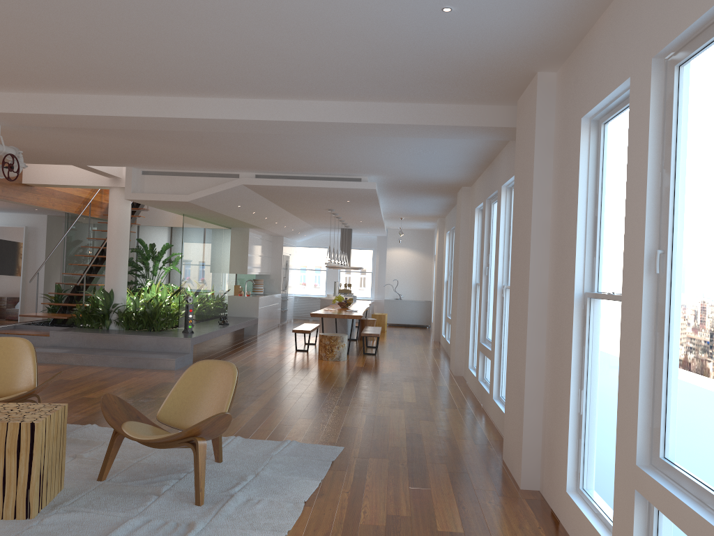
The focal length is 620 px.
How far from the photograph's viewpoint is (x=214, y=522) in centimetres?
334

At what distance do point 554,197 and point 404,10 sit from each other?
159cm

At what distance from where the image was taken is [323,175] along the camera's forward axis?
27.5ft

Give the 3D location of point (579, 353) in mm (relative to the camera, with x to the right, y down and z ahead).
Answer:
(1266, 485, 3514)

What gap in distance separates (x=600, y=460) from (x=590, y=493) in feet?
0.83

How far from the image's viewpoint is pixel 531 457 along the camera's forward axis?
413cm

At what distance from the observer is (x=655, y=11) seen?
8.33ft

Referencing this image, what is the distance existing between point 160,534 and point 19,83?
3.77 meters

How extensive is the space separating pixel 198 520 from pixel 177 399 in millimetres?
1099

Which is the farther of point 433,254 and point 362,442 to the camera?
point 433,254

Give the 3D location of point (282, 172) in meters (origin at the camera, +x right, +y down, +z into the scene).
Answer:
(-1.00, -1.28, 8.26)

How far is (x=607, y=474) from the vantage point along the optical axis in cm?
308

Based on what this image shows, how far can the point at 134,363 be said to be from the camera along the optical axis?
8.28 metres

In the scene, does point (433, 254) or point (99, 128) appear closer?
point (99, 128)

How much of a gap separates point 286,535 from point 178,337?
6.04 meters

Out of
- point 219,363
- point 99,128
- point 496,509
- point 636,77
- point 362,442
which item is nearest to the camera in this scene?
point 636,77

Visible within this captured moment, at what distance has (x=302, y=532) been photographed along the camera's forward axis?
130 inches

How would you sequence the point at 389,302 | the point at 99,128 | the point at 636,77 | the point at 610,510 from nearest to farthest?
the point at 636,77 < the point at 610,510 < the point at 99,128 < the point at 389,302

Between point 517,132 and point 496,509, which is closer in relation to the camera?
point 496,509

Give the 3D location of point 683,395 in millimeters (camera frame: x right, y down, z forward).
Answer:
(1224, 477, 2317)

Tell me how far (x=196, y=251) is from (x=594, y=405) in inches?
348

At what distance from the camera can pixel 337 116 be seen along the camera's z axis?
5.08 meters

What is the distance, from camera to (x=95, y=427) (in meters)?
5.19
